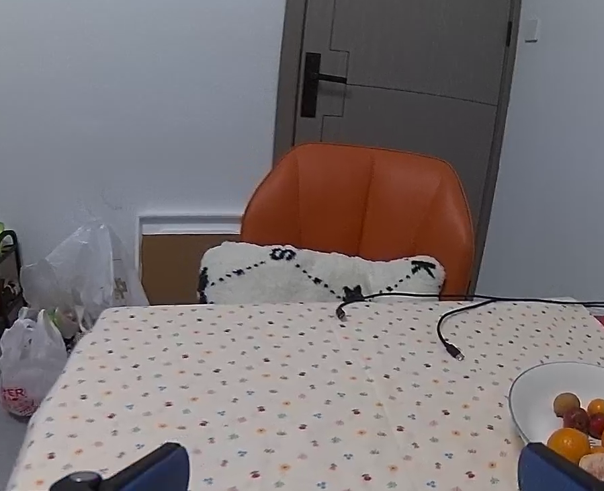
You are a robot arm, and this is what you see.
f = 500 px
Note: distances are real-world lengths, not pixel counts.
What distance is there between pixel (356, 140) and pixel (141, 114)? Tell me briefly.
Estimated: 78 centimeters.
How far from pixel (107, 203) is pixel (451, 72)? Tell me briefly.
Looks like 135 centimeters.
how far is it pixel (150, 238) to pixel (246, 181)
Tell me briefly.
Looks like 40 centimeters.
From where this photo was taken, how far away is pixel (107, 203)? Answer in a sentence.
Its depth is about 176 centimeters.
